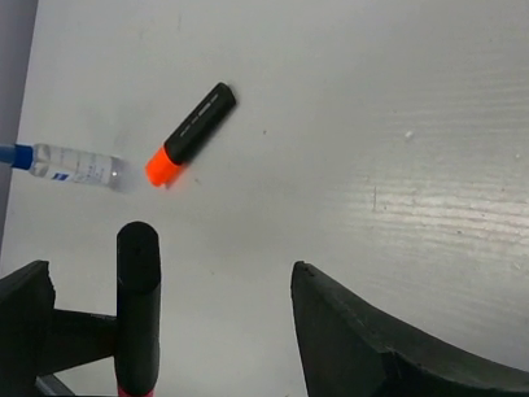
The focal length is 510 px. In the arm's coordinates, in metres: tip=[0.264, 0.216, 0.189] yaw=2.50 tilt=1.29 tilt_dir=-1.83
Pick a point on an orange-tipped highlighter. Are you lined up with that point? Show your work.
Orange-tipped highlighter: at (188, 138)
Where the gripper would land, going straight down: (170, 274)
Offset right in the image ≈ -0.185 m (as if seen from straight overhead; perspective puts the point's pixel right of the landing spot)
Offset up in the image ≈ 0.132 m
Image right, in the arm's axes = (cos(yaw), sin(yaw)) = (cos(2.50), sin(2.50)) = (-0.801, 0.598)
Image up, in the arm's axes = (-sin(yaw), cos(yaw)) = (-0.598, -0.801)
Move = offset right · image right + offset up · image up = -0.185 · (-0.801, 0.598) + 0.132 · (-0.598, -0.801) = (0.069, -0.216) m
New position = tip + move = (0.264, 0.216) + (0.069, -0.216) = (0.333, 0.000) m
Distance to move = √(0.069² + (-0.216)²) = 0.227 m
Lined up (within 0.02 m)? 0.227 ≥ 0.02, so no
